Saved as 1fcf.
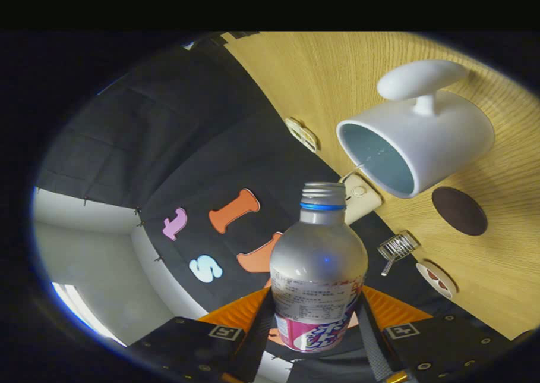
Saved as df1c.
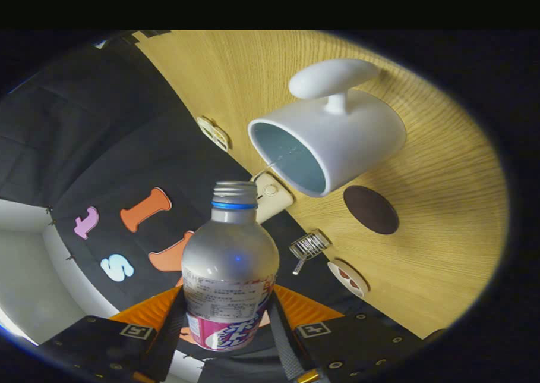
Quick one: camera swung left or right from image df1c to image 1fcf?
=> Left
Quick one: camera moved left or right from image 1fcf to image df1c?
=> Right
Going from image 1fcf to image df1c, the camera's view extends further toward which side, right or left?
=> Right
